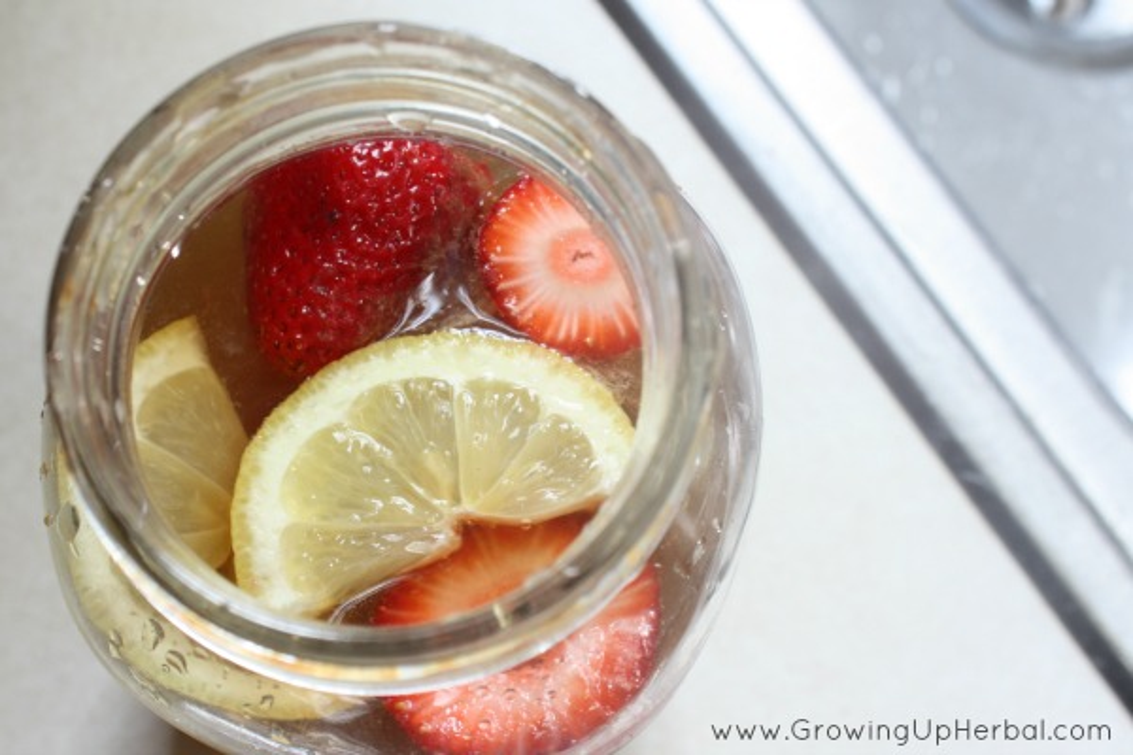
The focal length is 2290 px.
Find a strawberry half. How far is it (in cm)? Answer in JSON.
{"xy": [348, 242], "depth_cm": 29.5}
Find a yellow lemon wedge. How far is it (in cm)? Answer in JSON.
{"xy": [414, 463], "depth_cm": 28.5}
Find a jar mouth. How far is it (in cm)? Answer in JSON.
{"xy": [306, 119], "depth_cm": 28.3}
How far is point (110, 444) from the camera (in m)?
0.26
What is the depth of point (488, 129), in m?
0.28
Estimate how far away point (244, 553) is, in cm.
27.8
